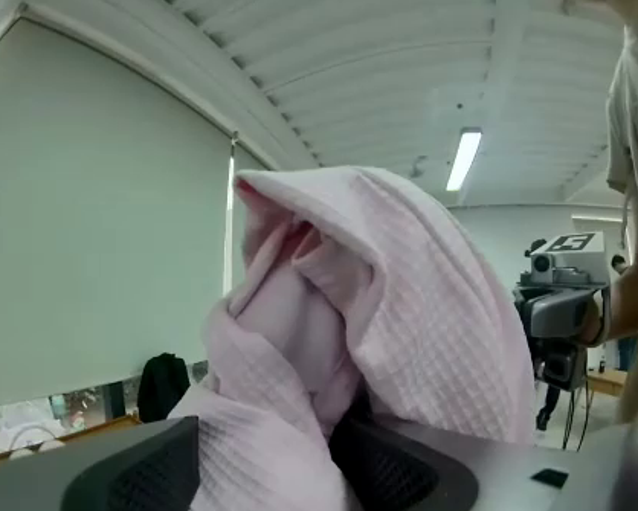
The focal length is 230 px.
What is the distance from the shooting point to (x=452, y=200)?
3.70 m

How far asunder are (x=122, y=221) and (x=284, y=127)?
1.83m

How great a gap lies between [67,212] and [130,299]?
513 millimetres

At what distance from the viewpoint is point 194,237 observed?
4.488 feet

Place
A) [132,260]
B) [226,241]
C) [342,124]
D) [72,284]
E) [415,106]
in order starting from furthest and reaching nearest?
[342,124] > [415,106] > [226,241] > [132,260] > [72,284]

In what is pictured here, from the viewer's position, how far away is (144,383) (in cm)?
78.2

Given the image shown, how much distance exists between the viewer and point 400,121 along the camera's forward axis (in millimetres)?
2280

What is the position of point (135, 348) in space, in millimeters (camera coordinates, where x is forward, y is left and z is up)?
(858, 915, -438)

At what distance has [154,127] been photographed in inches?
45.09

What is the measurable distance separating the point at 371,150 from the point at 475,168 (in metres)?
1.36

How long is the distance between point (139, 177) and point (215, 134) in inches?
33.08

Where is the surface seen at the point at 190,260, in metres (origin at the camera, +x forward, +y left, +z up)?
(1.308, 0.801, -0.005)

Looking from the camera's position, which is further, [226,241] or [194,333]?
[226,241]

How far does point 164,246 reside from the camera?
3.732ft

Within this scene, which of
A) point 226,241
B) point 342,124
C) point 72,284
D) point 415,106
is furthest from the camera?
point 342,124

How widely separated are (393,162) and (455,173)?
818mm

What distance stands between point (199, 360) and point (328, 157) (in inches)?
104.73

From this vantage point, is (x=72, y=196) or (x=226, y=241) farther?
(x=226, y=241)

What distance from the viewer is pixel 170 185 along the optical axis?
4.018 ft

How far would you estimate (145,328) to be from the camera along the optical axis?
0.94 metres

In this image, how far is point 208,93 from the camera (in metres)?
1.42

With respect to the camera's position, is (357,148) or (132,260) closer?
(132,260)

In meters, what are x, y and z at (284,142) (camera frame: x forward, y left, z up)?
(2.285, 0.315, 1.156)
